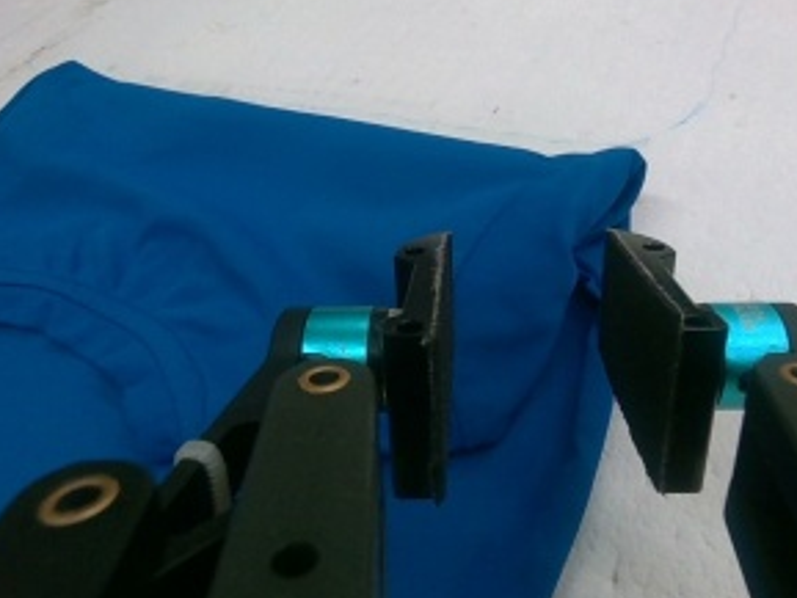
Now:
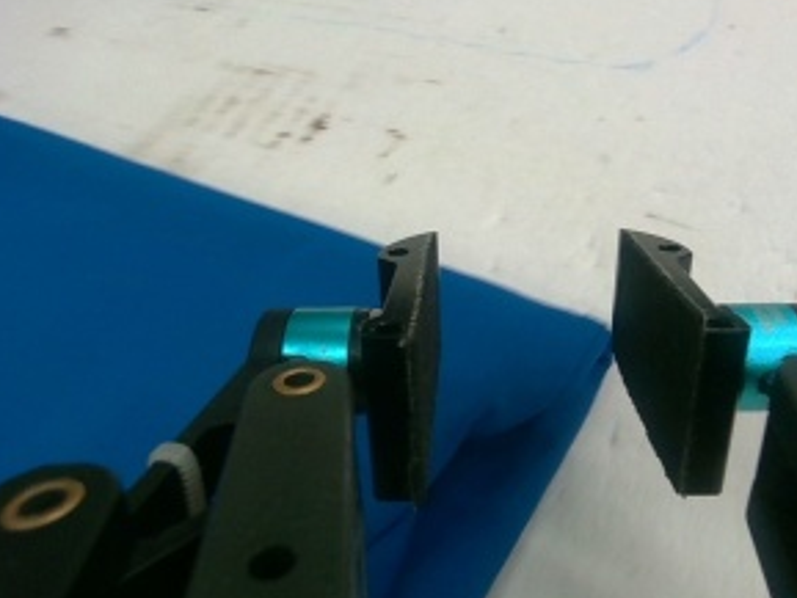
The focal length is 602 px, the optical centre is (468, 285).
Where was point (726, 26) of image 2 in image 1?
[726, 95]
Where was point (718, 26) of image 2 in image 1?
[717, 96]
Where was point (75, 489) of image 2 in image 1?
on the gripper
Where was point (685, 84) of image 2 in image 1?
[684, 160]
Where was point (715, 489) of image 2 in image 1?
on the gripper
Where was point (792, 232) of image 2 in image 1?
out of view
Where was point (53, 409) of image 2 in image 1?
hidden
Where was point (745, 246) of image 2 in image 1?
hidden
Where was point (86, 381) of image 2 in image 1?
hidden
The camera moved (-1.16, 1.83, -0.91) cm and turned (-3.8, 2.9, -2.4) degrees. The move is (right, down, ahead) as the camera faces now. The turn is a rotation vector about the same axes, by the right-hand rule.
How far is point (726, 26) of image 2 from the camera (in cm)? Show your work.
Match in image 1: (726, 95)
Lens distortion: small
Corrected for the turn = (726, 95) rotated by (3.8, -2.9, 2.4) degrees = (705, 65)
Disparity in y = 65 − 26 = 39 px
Pixels from centre = 65 − 285 = -220 px
Depth = (focal length × move down − pixels from centre × move ahead) ÷ disparity = (602 × 1.83 − (-220) × (-0.91)) ÷ 39 = (1101.66 − 200.2) ÷ 39 = 901.46 ÷ 39 = 23.1 cm
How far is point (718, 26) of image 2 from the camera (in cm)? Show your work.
Match in image 1: (717, 96)
Lens distortion: small
Corrected for the turn = (717, 96) rotated by (3.8, -2.9, 2.4) degrees = (696, 66)
Disparity in y = 66 − 26 = 40 px
Pixels from centre = 66 − 285 = -219 px
Depth = (focal length × move down − pixels from centre × move ahead) ÷ disparity = (602 × 1.83 − (-219) × (-0.91)) ÷ 40 = (1101.66 − 199.29) ÷ 40 = 902.37 ÷ 40 = 22.6 cm
